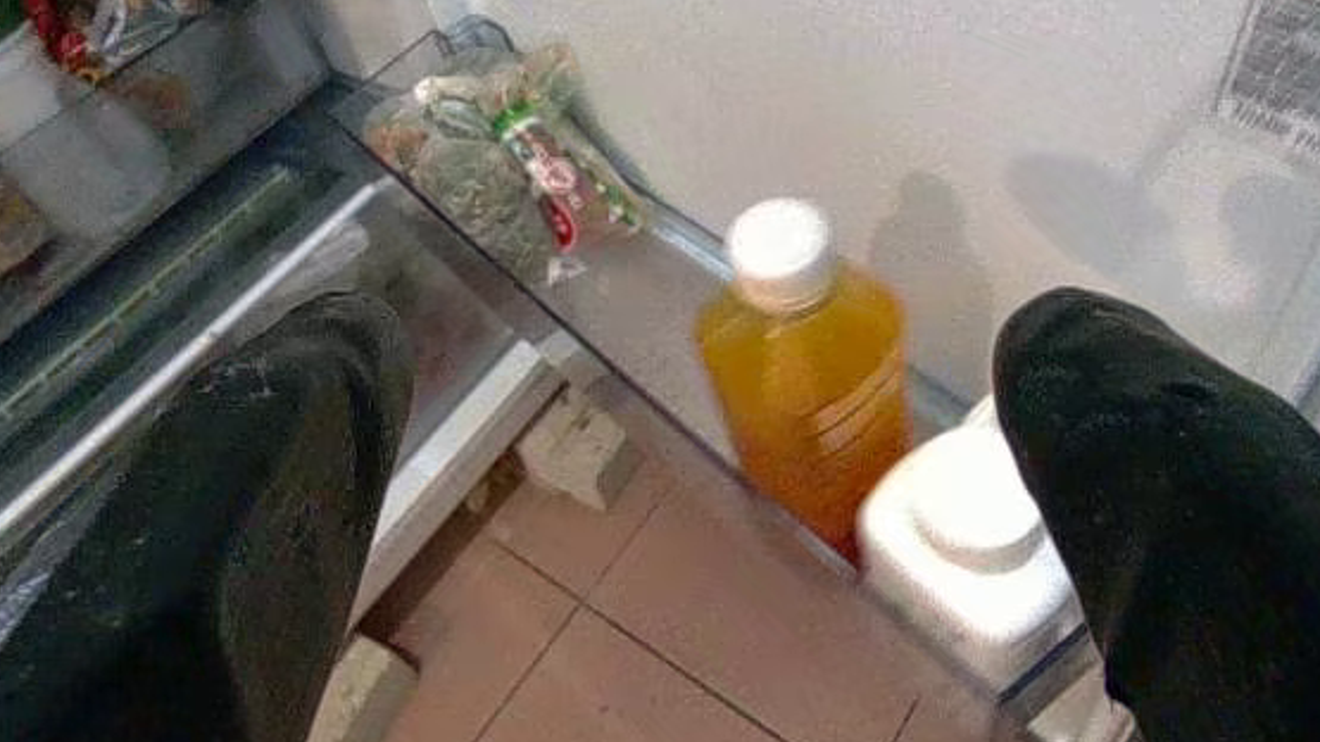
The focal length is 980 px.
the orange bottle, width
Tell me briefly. I'd say 6.3 centimeters.
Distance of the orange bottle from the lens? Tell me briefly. 29.6 centimeters or so.
